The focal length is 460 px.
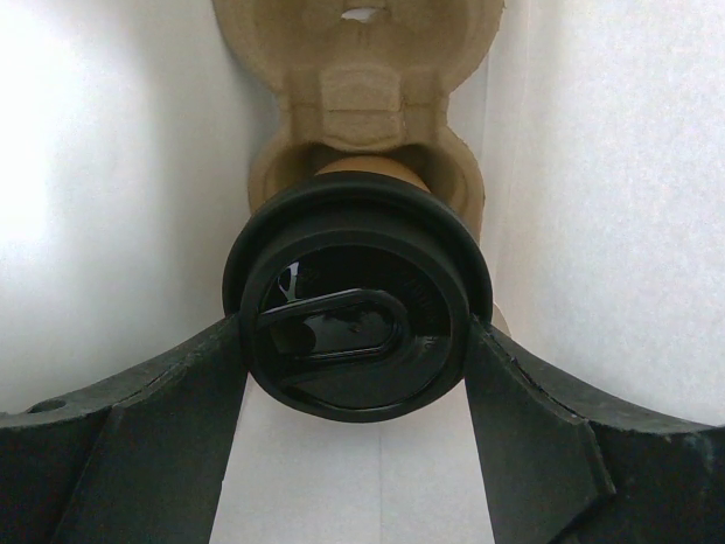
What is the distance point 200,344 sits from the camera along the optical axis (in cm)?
11.5

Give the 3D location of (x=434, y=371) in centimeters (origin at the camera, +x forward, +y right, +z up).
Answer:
(14.3, 2.3, -3.1)

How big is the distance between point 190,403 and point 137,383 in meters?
0.016

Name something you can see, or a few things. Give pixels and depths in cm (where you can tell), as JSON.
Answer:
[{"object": "kraft cup carrier", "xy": [362, 61]}, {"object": "brown paper cup", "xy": [362, 168]}, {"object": "round black lid", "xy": [353, 265], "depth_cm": 13.1}]

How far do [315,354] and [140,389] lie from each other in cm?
6.2

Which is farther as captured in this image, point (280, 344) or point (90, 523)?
point (280, 344)

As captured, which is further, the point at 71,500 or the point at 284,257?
the point at 284,257

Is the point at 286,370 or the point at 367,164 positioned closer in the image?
the point at 286,370

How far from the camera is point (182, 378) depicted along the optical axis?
0.099 meters

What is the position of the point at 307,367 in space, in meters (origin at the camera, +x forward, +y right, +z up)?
(0.141, -0.017, -0.029)

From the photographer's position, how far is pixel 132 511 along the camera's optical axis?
79 mm

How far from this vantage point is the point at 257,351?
5.40 inches

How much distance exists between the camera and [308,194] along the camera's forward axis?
134 mm

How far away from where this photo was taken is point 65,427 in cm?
6.2

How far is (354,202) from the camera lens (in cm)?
13.5

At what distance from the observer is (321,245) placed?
0.125 meters
